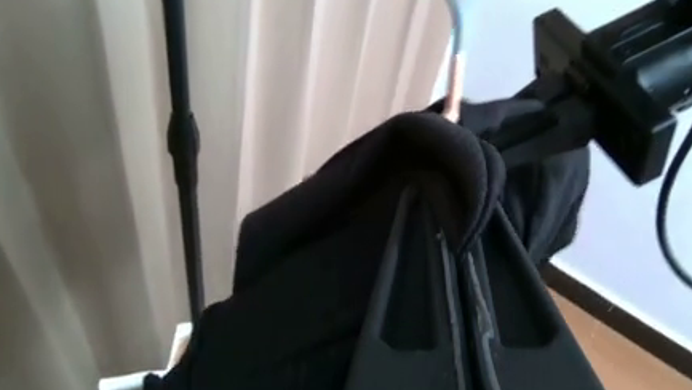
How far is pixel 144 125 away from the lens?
869 mm

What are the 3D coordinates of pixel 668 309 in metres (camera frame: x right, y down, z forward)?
(0.915, 0.324, 1.368)

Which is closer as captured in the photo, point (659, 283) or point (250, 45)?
point (250, 45)

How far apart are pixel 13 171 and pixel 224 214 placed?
0.388 meters

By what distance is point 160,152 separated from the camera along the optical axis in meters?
0.950

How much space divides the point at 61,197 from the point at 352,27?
0.607m

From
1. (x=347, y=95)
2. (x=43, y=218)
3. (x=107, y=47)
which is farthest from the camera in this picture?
(x=347, y=95)

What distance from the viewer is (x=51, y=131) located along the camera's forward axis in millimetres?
745

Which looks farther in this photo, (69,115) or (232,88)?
(232,88)

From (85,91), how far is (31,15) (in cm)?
10.4

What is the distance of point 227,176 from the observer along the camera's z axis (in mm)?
1016

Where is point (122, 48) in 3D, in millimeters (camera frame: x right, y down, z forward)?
(-287, -189, 723)

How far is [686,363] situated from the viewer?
4.550ft

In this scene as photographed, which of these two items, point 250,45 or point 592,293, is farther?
point 592,293

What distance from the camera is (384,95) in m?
1.361

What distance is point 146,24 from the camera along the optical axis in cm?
79.4

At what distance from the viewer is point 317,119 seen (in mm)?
1172

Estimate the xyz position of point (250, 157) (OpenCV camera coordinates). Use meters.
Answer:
(-0.184, -0.073, 1.058)

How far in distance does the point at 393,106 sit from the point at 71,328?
910mm

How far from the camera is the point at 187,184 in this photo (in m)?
0.640

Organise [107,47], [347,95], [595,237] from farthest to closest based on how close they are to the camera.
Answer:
[595,237] > [347,95] > [107,47]

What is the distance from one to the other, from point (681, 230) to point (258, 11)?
1.145 metres

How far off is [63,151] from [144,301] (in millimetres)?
368
